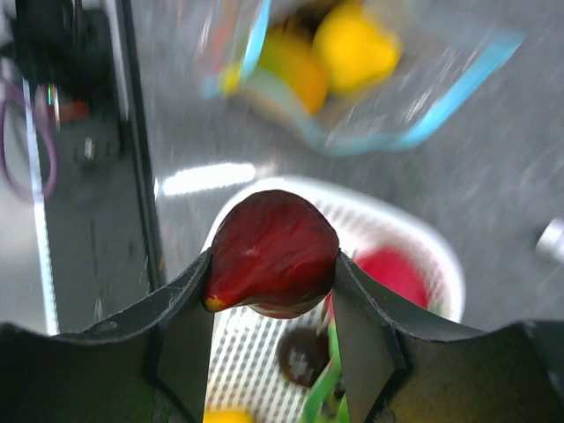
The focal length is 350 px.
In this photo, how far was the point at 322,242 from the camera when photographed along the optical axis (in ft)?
0.44

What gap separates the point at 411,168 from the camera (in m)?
0.40

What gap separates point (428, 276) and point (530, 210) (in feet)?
0.57

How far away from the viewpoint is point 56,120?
415 mm

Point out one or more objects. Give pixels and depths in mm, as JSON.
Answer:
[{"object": "dark red fruit", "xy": [271, 247], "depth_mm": 126}]

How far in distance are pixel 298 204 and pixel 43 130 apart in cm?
41.6

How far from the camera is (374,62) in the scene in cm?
31.4

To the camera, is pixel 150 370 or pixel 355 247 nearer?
pixel 150 370

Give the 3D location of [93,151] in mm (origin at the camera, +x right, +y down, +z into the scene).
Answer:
(-224, -73, 410)

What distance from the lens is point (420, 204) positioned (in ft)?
1.31

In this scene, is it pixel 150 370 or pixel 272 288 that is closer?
pixel 150 370

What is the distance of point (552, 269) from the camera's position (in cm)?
39.1

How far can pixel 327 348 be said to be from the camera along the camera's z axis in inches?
13.20

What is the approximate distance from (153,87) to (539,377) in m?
0.46

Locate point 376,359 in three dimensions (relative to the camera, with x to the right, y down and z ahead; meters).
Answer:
(0.020, 0.031, 0.072)

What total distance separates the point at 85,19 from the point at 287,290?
18.27 inches

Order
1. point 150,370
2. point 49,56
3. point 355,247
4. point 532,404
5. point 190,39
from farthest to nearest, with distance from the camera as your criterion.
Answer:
1. point 190,39
2. point 355,247
3. point 49,56
4. point 150,370
5. point 532,404

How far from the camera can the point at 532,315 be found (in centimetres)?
38.8
